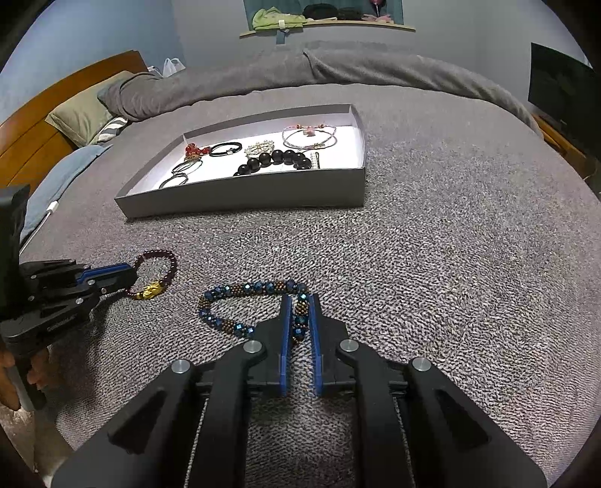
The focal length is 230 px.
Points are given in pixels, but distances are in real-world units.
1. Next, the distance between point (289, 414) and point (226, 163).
roughly 11.3 in
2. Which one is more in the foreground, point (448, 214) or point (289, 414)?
point (289, 414)
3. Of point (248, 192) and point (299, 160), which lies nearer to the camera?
point (248, 192)
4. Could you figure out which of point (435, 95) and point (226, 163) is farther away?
point (435, 95)
